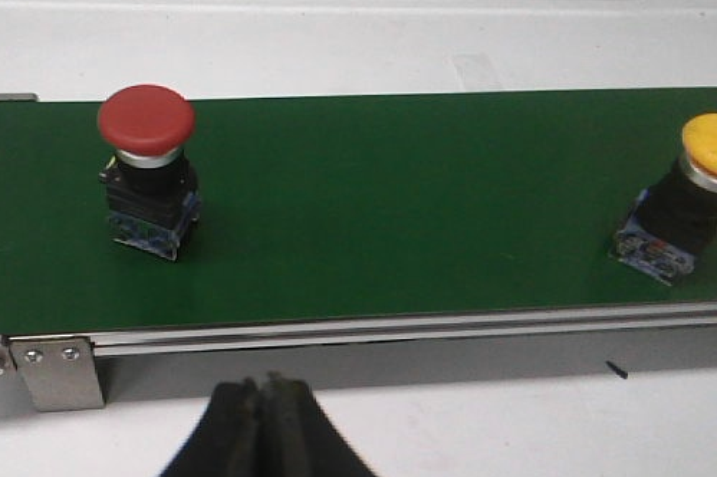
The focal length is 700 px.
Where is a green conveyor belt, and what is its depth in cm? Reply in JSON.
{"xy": [470, 201], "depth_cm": 36.4}
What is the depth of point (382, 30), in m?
0.560
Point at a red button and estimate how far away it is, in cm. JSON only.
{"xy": [145, 119], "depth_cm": 28.4}
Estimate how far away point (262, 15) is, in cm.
56.2
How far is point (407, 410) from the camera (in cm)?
37.1
